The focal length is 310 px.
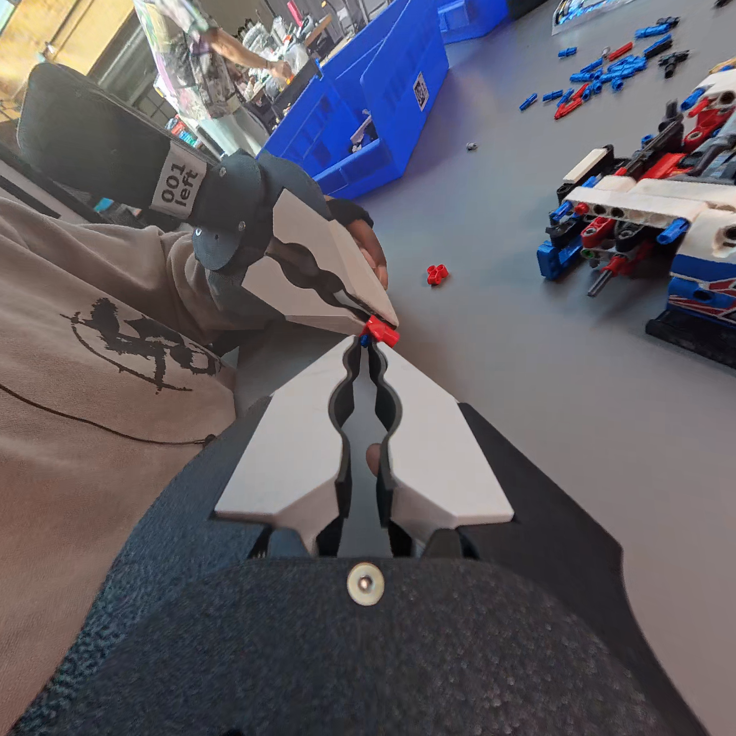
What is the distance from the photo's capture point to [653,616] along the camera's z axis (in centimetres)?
10.2

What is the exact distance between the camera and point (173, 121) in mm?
4352

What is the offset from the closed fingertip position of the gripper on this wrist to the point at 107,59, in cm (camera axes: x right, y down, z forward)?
(-376.9, -445.4, 431.6)

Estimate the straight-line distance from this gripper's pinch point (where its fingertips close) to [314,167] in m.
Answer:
0.48

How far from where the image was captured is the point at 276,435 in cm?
8.2

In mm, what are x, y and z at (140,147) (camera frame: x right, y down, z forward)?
(-115, -111, 155)

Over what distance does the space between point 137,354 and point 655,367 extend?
1.188 ft

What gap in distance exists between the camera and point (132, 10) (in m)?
4.43

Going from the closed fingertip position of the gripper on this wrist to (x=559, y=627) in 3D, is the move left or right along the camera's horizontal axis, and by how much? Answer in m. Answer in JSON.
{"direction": "right", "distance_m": 0.028}

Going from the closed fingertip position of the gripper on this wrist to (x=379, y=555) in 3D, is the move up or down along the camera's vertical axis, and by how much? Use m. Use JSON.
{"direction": "down", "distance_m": 0.114}

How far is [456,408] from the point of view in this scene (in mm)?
91

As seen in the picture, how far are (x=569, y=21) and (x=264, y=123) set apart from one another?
3.04 meters

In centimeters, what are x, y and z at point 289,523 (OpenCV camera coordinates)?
(-1.6, 3.2, 6.4)

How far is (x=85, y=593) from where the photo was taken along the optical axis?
0.532 feet

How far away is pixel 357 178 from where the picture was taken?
388 millimetres

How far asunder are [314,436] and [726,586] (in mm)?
138

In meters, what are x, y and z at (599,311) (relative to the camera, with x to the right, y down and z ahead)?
(0.122, -0.030, 0.163)

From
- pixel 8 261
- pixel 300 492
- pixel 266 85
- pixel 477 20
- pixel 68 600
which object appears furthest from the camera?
pixel 266 85

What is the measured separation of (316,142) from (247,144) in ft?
6.95

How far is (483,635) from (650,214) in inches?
6.30

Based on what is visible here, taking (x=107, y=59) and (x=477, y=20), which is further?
(x=107, y=59)

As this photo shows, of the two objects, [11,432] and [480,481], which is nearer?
[480,481]

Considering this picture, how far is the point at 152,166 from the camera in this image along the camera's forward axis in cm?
16.6

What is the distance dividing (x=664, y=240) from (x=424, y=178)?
0.28m

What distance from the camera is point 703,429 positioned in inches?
4.65

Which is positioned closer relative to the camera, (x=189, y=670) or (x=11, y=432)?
(x=189, y=670)

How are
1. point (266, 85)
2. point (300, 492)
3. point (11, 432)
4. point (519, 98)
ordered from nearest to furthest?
point (300, 492) < point (11, 432) < point (519, 98) < point (266, 85)
